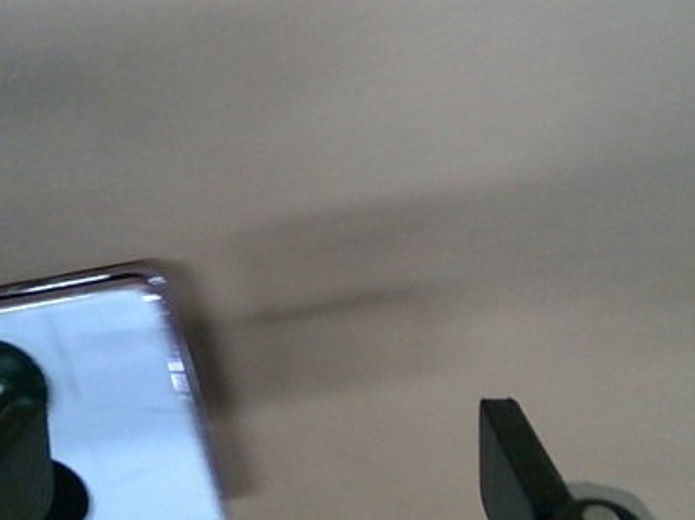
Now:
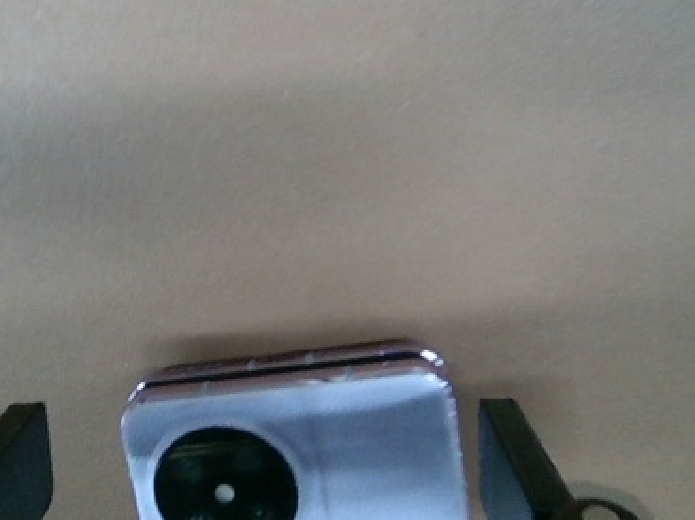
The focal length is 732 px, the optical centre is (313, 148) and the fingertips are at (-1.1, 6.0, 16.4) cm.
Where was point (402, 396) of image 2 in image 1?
[122, 308]
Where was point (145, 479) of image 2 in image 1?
out of view
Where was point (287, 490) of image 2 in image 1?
[40, 386]
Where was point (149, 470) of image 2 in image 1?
out of view
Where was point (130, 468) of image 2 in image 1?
out of view
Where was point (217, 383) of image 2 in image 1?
out of view
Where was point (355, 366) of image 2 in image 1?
[88, 287]
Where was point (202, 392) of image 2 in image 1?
out of view
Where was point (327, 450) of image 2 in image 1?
[71, 353]
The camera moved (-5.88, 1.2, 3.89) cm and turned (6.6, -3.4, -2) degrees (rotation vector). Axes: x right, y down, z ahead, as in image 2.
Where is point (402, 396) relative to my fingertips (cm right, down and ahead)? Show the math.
Match in image 1: (122, 308)
Lens distortion: small
Corrected for the turn = (122, 308) rotated by (-6.6, 3.4, 2) degrees = (155, 390)
Disparity in x = 155 − 402 = -247 px
Pixels from centre = 155 − 313 = -158 px
Depth = (focal length × move right − pixels from centre × move ahead) / disparity = (732 × (-5.88) − (-158) × 3.89) / (-247) = (-4304.16 − (-614.62)) / (-247) = -3689.54 / (-247) = 14.9 cm
Right of the camera = (x − centre x) × depth / focal length = (402 − 313) × 14.9 / 732 = 1.8 cm
Down from the camera = (y − centre y) × depth / focal length = (396 − 148) × 14.9 / 732 = 5.0 cm
From the fingertips = (right, down, depth) − fingertips = (1.8, 5.0, 14.9) − (-1.1, 6.0, 16.4) = (2.9, -1.0, -1.5) cm
Between the fingers? maybe
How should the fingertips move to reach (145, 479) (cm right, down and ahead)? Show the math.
Match in image 1: out of view, so can't triangulate
Estimated depth ≈ 15.6 cm
Right of the camera = (x − centre x) × depth / focal length = (145 − 313) × 15.6 / 732 = -3.6 cm
Down from the camera = (y − centre y) × depth / focal length = (479 − 148) × 15.6 / 732 = 7.1 cm
From the fingertips = (right, down, depth) − fingertips = (-3.6, 7.1, 15.6) − (-1.1, 6.0, 16.4) = (-2.5, 1.1, -0.8) cm
Between the fingers? maybe
